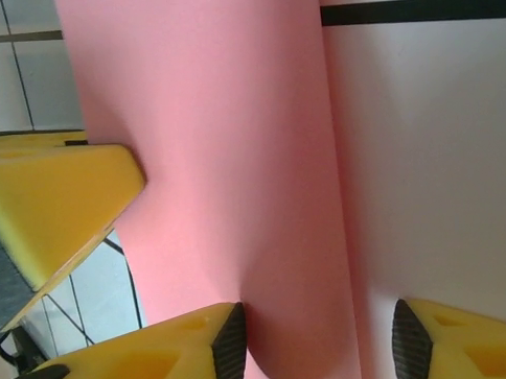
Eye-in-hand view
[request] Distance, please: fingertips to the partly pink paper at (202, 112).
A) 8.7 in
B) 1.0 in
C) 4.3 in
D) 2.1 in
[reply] D
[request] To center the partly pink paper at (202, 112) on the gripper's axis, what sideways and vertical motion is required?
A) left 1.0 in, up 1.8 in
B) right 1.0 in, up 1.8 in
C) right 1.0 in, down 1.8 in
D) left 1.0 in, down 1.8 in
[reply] A
